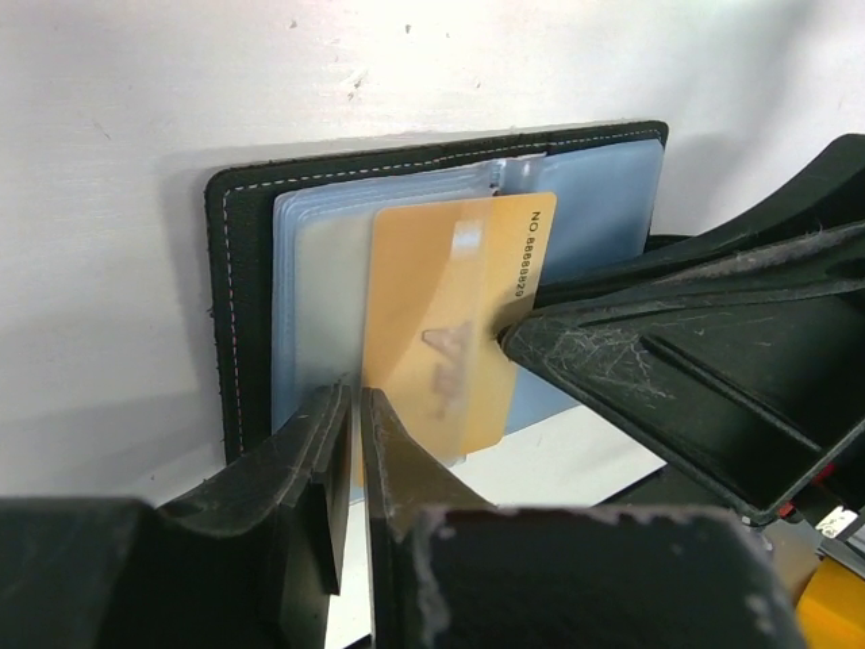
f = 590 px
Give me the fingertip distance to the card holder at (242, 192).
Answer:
About 5.8 cm straight-line.
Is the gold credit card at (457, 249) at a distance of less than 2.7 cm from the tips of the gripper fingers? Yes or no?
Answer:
no
